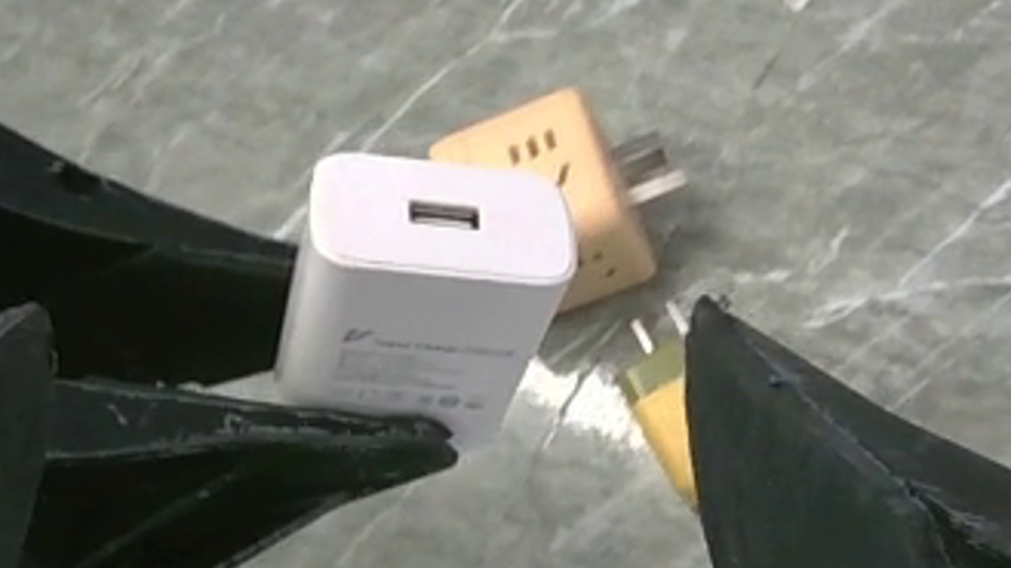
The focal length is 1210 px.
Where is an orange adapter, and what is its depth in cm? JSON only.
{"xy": [551, 194], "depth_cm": 21.5}
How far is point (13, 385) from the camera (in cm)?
13.6
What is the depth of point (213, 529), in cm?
23.4
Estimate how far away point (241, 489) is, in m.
0.227
